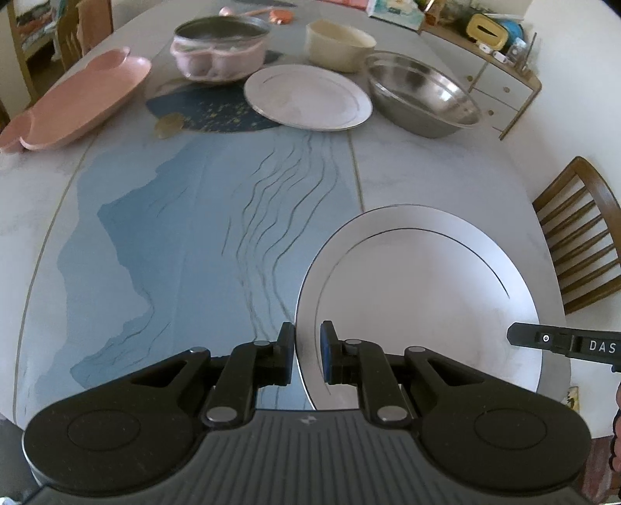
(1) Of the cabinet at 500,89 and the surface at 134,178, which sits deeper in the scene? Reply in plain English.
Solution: Comparing the cabinet at 500,89 with the surface at 134,178, the object at greater depth is the cabinet at 500,89.
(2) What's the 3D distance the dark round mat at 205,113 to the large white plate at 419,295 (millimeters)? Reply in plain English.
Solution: The segment joining the dark round mat at 205,113 and the large white plate at 419,295 has a length of 289 millimeters.
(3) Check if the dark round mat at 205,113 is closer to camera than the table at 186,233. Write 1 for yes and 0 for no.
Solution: 0
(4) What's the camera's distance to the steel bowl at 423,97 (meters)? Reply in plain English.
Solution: The depth of the steel bowl at 423,97 is 0.39 meters.
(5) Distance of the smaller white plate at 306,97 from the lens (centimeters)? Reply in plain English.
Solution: From the lens, the smaller white plate at 306,97 is about 33 centimeters away.
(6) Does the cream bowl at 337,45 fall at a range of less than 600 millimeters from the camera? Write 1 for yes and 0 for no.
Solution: 1
